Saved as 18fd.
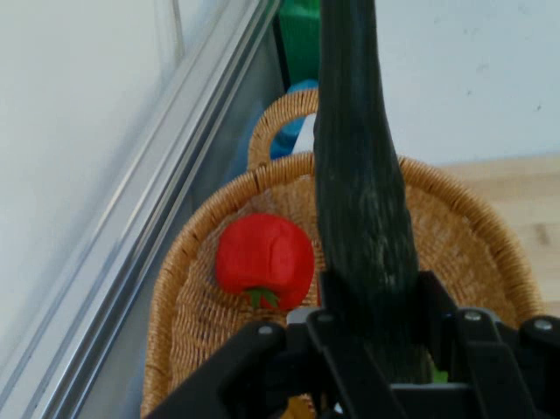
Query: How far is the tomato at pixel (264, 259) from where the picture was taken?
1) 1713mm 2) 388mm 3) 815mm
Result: 2)
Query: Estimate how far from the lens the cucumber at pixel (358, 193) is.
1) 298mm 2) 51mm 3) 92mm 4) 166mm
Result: 4)
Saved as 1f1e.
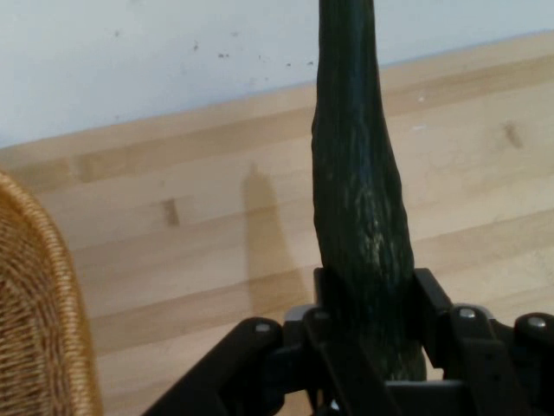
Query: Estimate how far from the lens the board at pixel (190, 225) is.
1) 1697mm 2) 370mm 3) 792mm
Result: 2)
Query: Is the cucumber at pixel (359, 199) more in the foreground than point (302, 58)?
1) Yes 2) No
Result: 1)
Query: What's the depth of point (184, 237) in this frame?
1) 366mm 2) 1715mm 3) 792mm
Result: 1)
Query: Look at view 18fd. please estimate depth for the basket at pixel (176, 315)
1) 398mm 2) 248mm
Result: 1)
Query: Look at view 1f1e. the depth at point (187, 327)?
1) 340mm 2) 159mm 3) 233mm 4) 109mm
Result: 1)
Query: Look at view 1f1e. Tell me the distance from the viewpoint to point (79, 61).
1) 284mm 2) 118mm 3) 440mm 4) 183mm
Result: 3)
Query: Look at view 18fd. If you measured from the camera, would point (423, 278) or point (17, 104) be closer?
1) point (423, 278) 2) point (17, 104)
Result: 1)
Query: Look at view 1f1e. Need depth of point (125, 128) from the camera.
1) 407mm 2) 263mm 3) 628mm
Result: 1)
